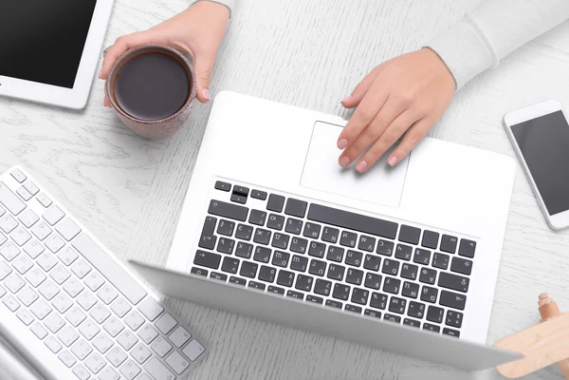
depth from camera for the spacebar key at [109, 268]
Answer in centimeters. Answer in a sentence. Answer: From the viewpoint of this photo, the spacebar key at [109, 268] is 88.1 centimeters away.
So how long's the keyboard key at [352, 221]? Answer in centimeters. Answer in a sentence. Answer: The longest side of the keyboard key at [352, 221] is approximately 9.2 centimeters.
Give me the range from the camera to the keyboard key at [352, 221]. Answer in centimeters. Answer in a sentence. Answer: In camera coordinates, the keyboard key at [352, 221] has a depth of 88.1 centimeters.
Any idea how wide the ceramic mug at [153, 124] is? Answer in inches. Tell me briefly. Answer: The ceramic mug at [153, 124] is approximately 3.4 inches in width.
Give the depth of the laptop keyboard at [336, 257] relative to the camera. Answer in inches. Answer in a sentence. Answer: Along the camera's viewing axis, the laptop keyboard at [336, 257] is 34.4 inches out.
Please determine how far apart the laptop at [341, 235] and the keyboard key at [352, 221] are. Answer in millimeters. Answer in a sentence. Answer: A straight line from the laptop at [341, 235] to the keyboard key at [352, 221] would be 18 millimeters long.
